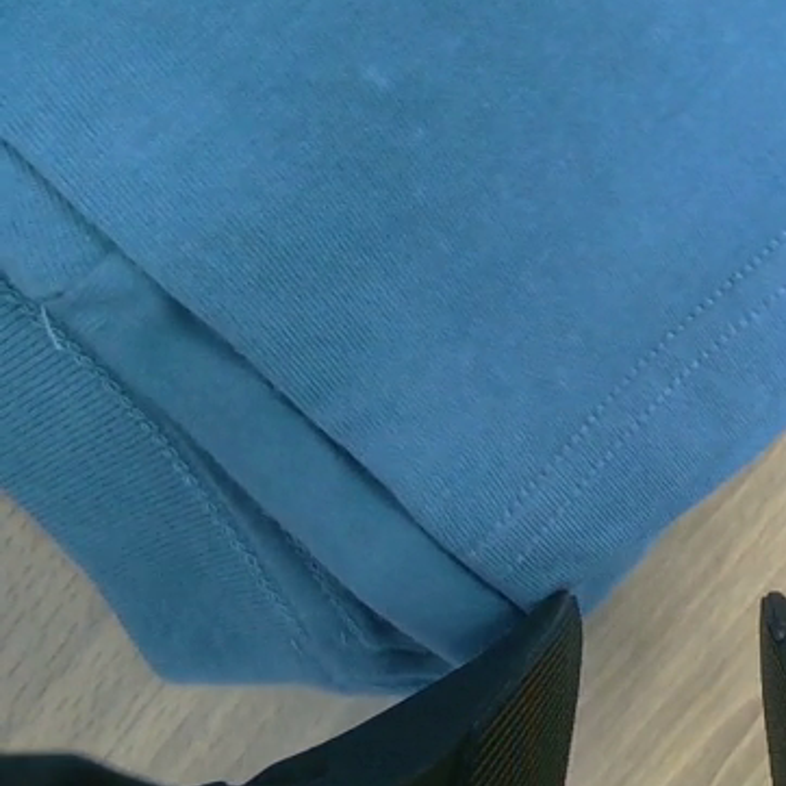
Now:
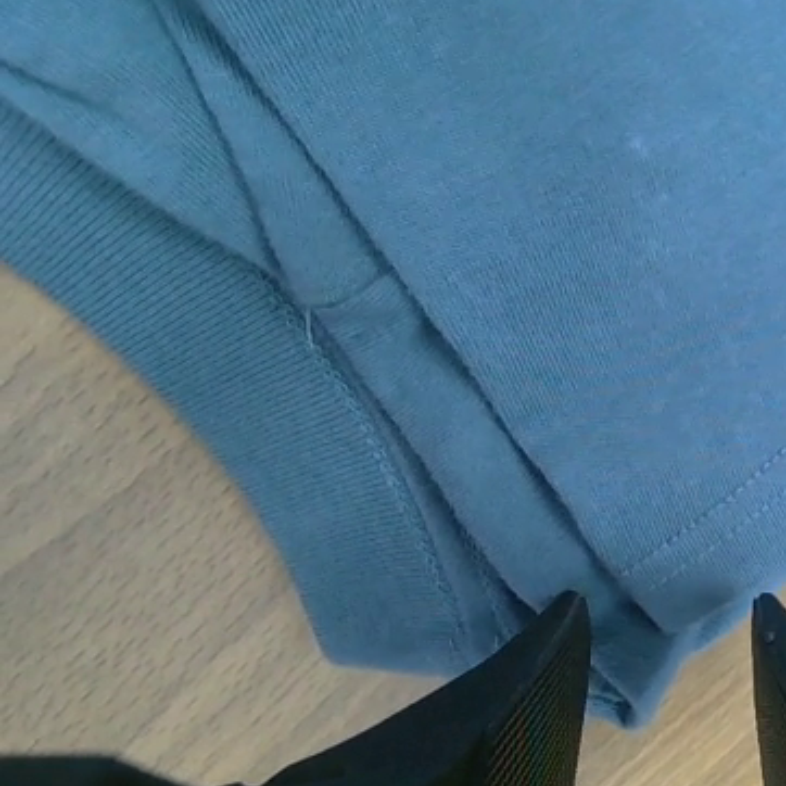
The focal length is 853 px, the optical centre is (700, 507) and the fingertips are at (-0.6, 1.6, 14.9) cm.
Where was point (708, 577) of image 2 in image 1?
[568, 545]
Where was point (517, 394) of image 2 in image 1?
[300, 368]
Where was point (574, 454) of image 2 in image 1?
[380, 427]
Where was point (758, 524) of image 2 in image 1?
[606, 474]
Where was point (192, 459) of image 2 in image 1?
out of view
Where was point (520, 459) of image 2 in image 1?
[320, 440]
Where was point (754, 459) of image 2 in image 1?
[585, 404]
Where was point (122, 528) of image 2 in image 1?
out of view
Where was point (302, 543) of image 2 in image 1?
[107, 560]
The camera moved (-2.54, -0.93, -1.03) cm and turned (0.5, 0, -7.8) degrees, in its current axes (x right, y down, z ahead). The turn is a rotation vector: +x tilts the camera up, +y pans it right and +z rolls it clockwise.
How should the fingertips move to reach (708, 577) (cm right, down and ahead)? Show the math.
In image 1: (568, 545)
Lens distortion: small
Corrected for the turn = (568, 545) rotated by (-0.5, 0, 7.8) degrees = (564, 534)
Shift in x = 564 - 708 = -144 px
Pixels from centre = 564 - 700 = -136 px
Depth = (focal length × move right - pixels from centre × move ahead) / shift = (853 × (-2.54) - (-136) × (-1.03)) / (-144) = (-2166.62 - 140.08) / (-144) = -2306.7 / (-144) = 16.0 cm
Right of the camera = (x - centre x) × depth / focal length = (708 - 700) × 16.0 / 853 = 0.2 cm
Down from the camera = (y - centre y) × depth / focal length = (577 - 507) × 16.0 / 853 = 1.3 cm
From the fingertips = (right, down, depth) - fingertips = (0.2, 1.3, 16.0) - (-0.6, 1.6, 14.9) = (0.8, -0.3, 1.1) cm
Between the fingers? maybe
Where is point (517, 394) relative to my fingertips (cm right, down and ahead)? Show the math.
In image 1: (300, 368)
Lens distortion: small
Corrected for the turn = (300, 368) rotated by (-0.5, 0, 7.8) degrees = (323, 323)
Shift in x = 323 - 517 = -194 px
Pixels from centre = 323 - 700 = -377 px
Depth = (focal length × move right - pixels from centre × move ahead) / shift = (853 × (-2.54) - (-377) × (-1.03)) / (-194) = (-2166.62 - 388.31) / (-194) = -2554.93 / (-194) = 13.2 cm
Right of the camera = (x - centre x) × depth / focal length = (517 - 700) × 13.2 / 853 = -2.8 cm
Down from the camera = (y - centre y) × depth / focal length = (394 - 507) × 13.2 / 853 = -1.7 cm
From the fingertips = (right, down, depth) - fingertips = (-2.8, -1.7, 13.2) - (-0.6, 1.6, 14.9) = (-2.2, -3.3, -1.7) cm
Between the fingers? no
